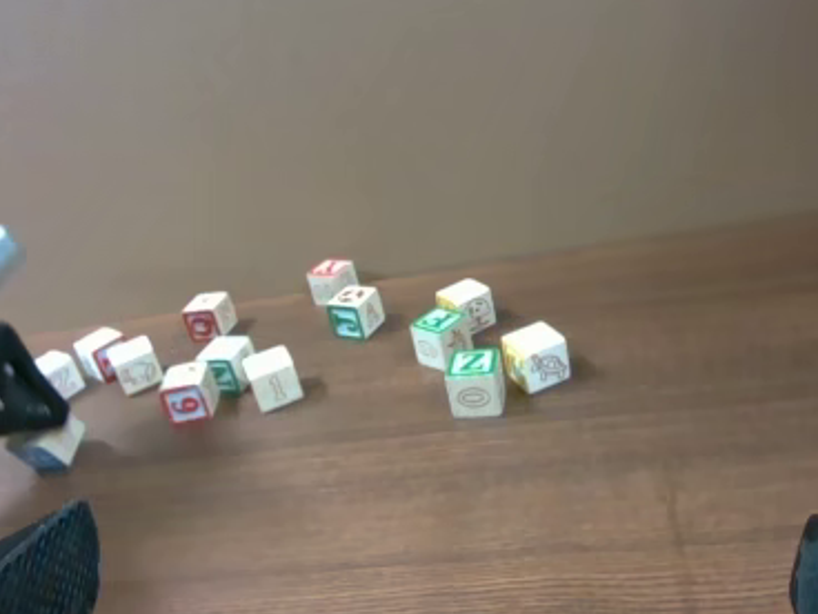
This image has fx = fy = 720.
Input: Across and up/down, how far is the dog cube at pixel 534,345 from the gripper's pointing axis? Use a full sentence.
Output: The sideways and vertical offset from the gripper's axis to the dog cube at pixel 534,345 is 0.051 metres to the right and 0.145 metres down.
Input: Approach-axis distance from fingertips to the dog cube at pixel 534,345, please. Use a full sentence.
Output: To be level with the dog cube at pixel 534,345, the gripper must still advance 0.313 metres.
